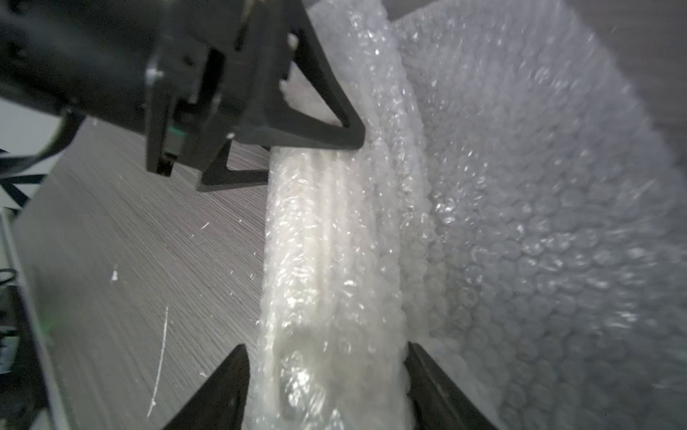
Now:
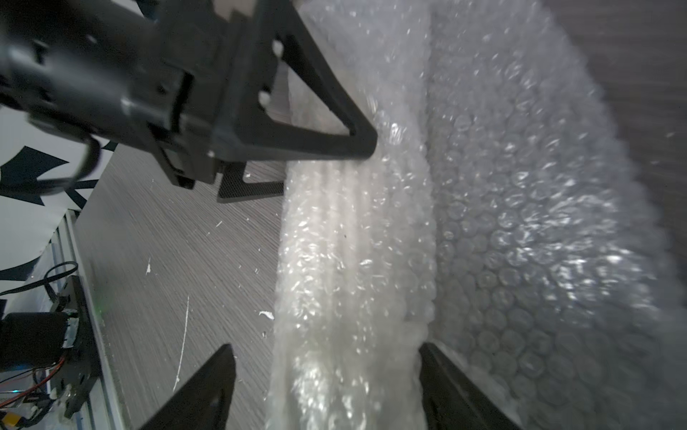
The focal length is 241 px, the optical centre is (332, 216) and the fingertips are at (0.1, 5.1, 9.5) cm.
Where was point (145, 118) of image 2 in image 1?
[170, 90]
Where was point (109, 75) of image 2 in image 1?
[109, 38]
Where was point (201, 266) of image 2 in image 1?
[184, 272]
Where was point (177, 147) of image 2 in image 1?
[189, 127]
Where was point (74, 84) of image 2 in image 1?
[60, 42]
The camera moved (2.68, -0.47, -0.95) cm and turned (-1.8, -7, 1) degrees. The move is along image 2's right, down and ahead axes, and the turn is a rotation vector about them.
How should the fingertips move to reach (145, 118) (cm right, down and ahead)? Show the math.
Same point in image 1: (170, 90)
Lens distortion: small
Without the rotation = (170, 90) rotated by (1.8, 7, -1) degrees = (205, 92)
Shift in x = 205 - 145 = 60 px
Pixels from centre = 205 - 332 = -127 px
Depth = (focal length * move right - pixels from centre * move ahead) / shift = (241 * 2.68 - (-127) * (-0.95)) / 60 = (645.88 - 120.65) / 60 = 525.23 / 60 = 8.8 cm
Right of the camera ~ -6.8 cm
Down from the camera ~ -3.3 cm
Offset = (right, down, depth) - fingertips = (-6.8, -3.3, 8.8) - (0.1, 5.1, 9.5) = (-6.9, -8.4, -0.7) cm
Between the fingers? no
